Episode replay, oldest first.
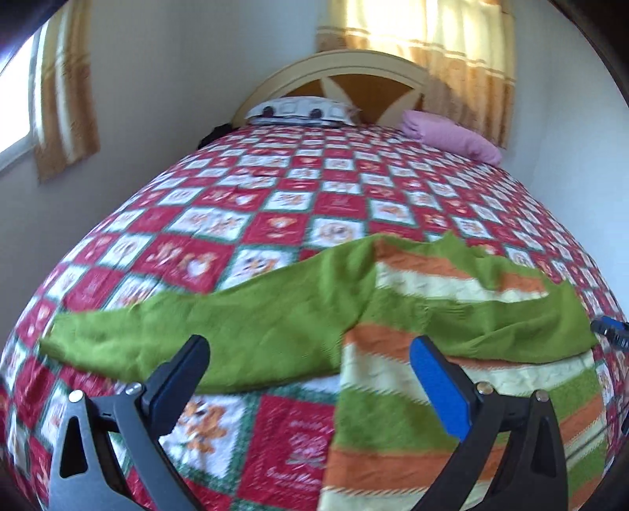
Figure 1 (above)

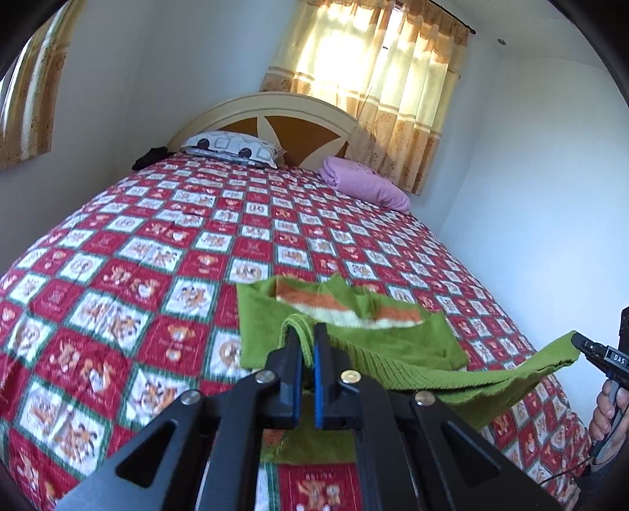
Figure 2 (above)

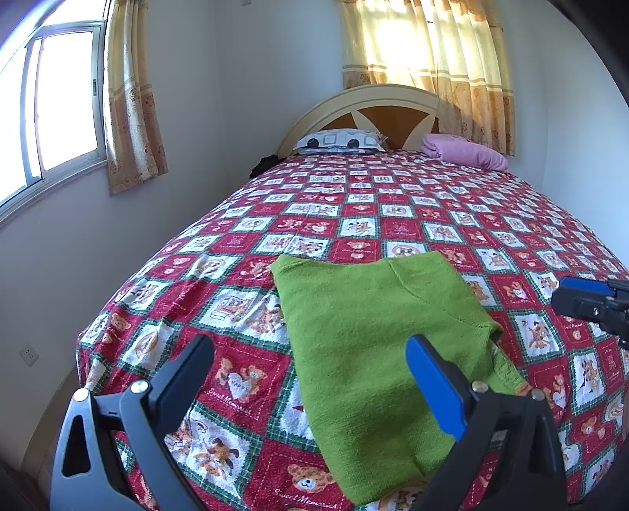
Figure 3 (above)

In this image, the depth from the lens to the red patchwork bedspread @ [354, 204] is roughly 61.5 cm.
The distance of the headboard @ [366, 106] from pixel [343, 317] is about 186.4 cm.
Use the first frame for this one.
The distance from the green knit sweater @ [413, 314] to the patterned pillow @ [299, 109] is 126.6 cm.
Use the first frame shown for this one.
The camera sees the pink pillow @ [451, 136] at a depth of 92.2 cm.
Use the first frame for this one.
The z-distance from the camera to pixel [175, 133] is 145.4 cm.
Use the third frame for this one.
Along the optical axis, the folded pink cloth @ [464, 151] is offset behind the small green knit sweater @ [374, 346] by 90.7 cm.
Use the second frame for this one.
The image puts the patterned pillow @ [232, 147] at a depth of 124.1 cm.
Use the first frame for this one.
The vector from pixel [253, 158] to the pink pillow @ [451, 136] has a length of 99.1 cm.
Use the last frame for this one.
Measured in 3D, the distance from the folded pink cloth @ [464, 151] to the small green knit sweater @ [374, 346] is 149.5 cm.
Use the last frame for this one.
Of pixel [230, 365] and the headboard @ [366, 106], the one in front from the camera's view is pixel [230, 365].
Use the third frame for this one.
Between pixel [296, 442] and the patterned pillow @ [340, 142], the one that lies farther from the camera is the patterned pillow @ [340, 142].
